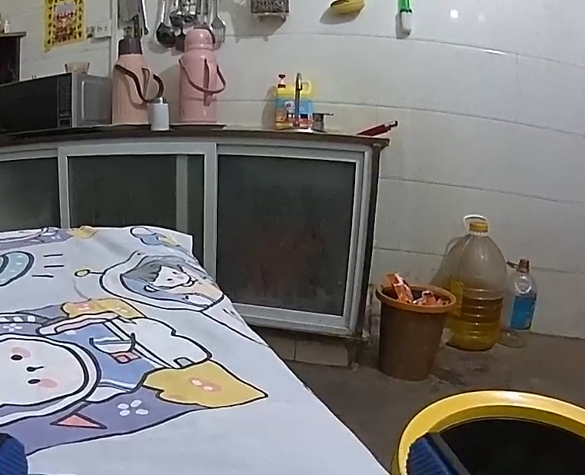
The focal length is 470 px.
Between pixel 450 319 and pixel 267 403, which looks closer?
pixel 267 403

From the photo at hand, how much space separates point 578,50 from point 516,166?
2.077 ft

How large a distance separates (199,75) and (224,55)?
25.2cm

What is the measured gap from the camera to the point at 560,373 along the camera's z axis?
1553 millimetres

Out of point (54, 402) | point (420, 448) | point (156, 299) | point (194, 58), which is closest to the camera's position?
point (420, 448)

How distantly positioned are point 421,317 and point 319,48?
116.0cm

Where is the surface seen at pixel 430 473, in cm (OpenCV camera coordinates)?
(3.4, 5.3, 9.7)

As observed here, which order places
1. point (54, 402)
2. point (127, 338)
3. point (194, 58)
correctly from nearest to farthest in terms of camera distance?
1. point (54, 402)
2. point (127, 338)
3. point (194, 58)

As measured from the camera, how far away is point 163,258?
67.6 cm

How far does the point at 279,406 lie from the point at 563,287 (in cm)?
199.8

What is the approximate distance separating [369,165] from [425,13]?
2.952ft

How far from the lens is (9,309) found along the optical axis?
446mm

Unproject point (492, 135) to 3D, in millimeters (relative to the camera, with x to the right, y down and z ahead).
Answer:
(841, -440, 1827)

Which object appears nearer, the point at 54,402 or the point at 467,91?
the point at 54,402

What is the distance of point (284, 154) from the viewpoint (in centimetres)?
142.6

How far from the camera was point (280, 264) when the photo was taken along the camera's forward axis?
152.0 centimetres

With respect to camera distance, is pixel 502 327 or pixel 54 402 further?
pixel 502 327

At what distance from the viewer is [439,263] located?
77.37 inches

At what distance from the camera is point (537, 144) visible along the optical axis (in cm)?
179.6

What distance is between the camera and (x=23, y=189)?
64.45 inches

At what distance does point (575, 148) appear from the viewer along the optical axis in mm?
1764

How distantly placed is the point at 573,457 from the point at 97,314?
0.528m

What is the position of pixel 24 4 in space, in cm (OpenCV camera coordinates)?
(-136.3, -133.0, 203.8)
